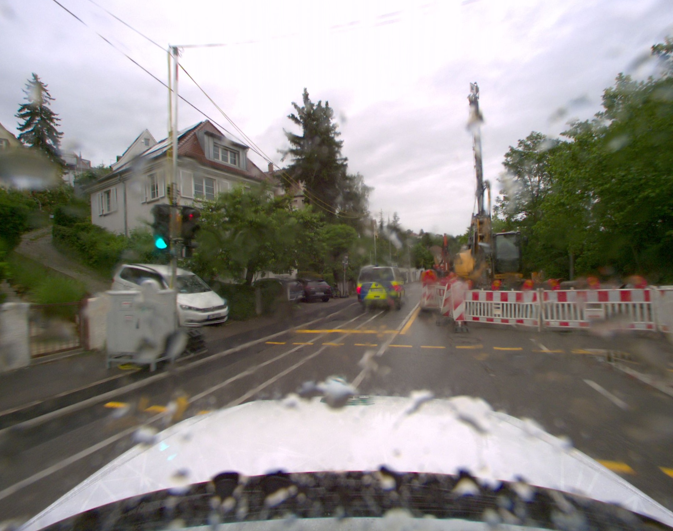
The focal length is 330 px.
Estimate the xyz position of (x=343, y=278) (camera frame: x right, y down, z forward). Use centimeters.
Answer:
(56, 95, 2498)

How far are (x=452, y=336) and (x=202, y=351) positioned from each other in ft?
19.8

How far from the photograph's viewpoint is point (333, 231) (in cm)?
2620

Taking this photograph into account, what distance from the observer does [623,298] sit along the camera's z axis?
738cm

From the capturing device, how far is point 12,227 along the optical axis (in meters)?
13.2

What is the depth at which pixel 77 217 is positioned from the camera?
2602 cm

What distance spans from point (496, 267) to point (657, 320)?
5.22 m

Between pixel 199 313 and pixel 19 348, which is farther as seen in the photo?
pixel 199 313

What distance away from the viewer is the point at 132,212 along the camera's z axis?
68.9 ft

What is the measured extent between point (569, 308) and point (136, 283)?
15853 millimetres

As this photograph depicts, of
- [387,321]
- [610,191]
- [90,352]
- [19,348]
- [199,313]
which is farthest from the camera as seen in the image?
[610,191]

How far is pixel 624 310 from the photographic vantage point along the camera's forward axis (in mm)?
10394

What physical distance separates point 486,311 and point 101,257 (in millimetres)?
17949

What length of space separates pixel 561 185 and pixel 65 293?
71.8 feet

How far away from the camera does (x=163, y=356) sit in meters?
5.98

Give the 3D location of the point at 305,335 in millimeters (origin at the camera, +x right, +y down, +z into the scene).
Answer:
(-849, 1886, 8859)

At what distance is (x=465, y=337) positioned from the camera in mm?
7923

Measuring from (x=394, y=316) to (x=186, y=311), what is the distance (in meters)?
6.95

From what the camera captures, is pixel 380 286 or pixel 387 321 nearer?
pixel 387 321

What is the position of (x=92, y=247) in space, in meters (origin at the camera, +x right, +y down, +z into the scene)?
(-12.76, -0.89, 17.41)

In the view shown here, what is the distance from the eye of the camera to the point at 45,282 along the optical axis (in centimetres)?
1078

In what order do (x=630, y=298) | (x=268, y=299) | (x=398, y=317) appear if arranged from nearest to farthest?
1. (x=630, y=298)
2. (x=398, y=317)
3. (x=268, y=299)

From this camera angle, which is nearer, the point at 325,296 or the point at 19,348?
the point at 19,348
